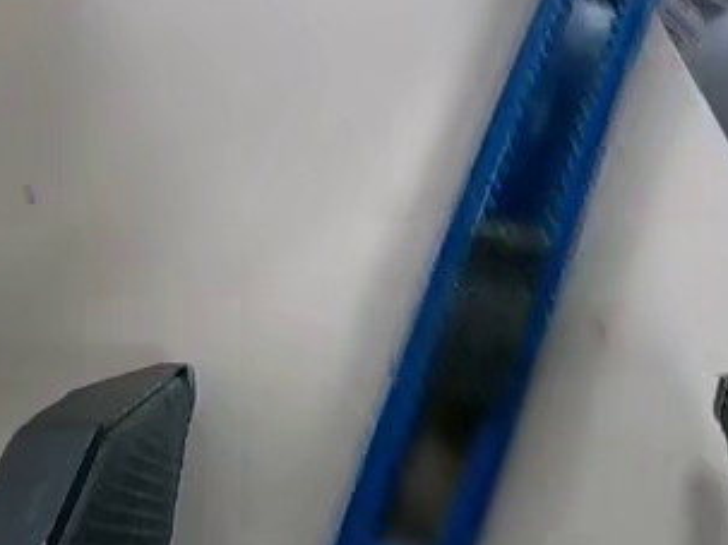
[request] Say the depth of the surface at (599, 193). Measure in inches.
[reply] About 5.0 inches.
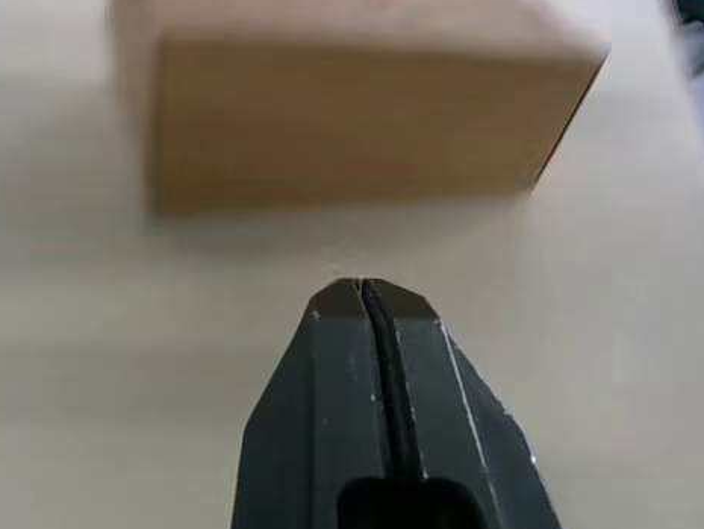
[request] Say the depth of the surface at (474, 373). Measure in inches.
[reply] About 2.8 inches.
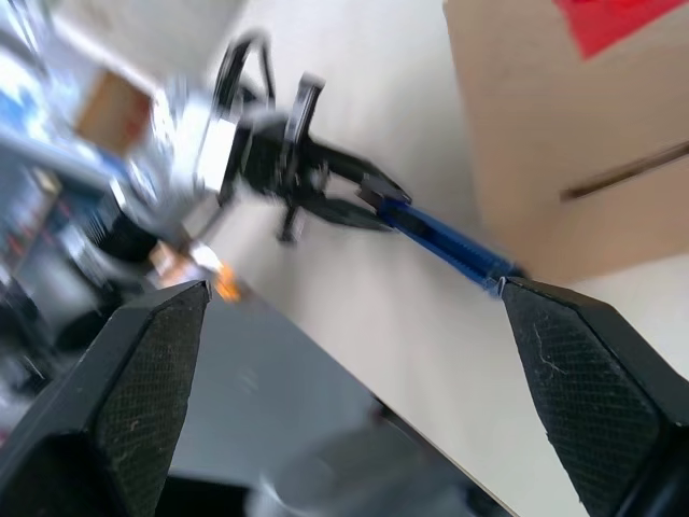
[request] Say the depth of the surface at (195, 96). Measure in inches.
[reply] About 9.6 inches.
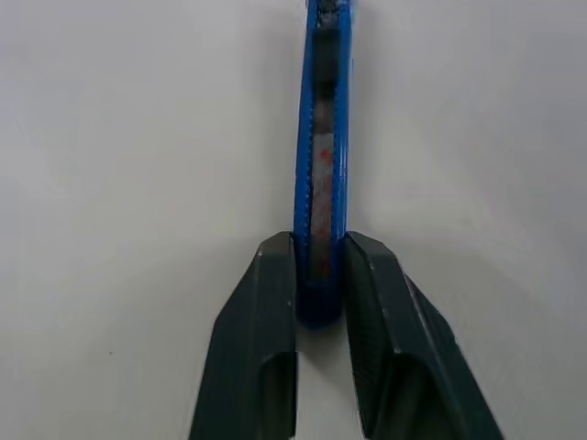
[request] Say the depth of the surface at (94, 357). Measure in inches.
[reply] About 3.6 inches.
